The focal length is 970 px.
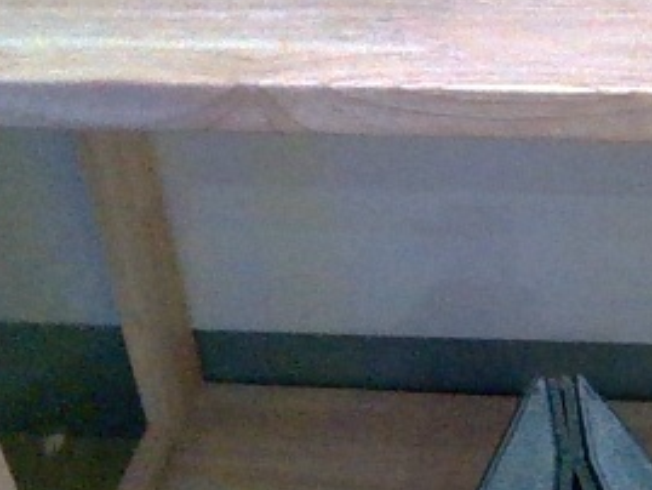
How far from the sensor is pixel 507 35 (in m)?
0.30

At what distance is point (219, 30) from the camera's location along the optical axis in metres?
0.32

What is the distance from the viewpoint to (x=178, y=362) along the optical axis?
754mm

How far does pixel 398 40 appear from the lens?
302mm

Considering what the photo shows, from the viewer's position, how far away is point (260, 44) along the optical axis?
1.008 ft

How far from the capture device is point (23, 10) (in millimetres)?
348

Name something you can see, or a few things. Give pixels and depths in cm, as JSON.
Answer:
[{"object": "wooden shelf", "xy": [500, 52], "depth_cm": 28.9}]

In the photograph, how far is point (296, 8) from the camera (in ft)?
1.09

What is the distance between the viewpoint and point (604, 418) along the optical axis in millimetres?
84
